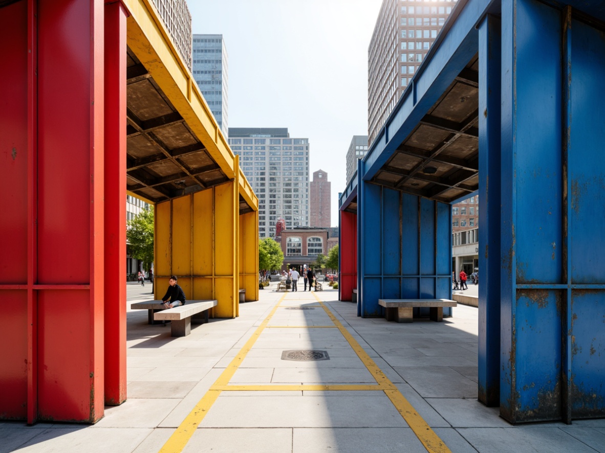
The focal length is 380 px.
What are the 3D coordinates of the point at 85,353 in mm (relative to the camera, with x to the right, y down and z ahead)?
(-2433, 1422, 4258)

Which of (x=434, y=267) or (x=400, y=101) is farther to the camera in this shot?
(x=434, y=267)

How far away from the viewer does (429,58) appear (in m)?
7.09

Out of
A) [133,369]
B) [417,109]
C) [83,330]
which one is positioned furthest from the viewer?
[417,109]

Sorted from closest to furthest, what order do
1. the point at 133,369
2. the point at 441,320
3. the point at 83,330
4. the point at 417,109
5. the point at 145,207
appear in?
the point at 83,330 → the point at 133,369 → the point at 417,109 → the point at 441,320 → the point at 145,207

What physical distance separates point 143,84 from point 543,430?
785 cm

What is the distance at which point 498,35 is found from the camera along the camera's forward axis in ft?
16.4

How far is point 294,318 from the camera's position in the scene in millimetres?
13141

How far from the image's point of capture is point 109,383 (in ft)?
16.0

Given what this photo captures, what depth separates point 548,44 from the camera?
15.0 feet

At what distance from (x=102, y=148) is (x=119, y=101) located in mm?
779

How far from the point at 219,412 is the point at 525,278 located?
156 inches

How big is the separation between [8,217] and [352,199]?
47.0 ft

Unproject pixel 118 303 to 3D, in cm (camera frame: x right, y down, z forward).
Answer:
(-234, 98, 483)

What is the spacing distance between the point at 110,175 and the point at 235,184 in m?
8.48

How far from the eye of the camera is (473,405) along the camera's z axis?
193 inches

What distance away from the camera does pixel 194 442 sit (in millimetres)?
3799

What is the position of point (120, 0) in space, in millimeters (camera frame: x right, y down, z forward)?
(-2261, -2815, 4715)

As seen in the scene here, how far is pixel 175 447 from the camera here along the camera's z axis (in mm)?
3713

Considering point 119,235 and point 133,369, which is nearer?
point 119,235

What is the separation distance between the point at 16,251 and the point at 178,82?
4067mm

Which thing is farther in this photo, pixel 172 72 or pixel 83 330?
pixel 172 72

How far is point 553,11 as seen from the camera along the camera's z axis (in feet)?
15.0
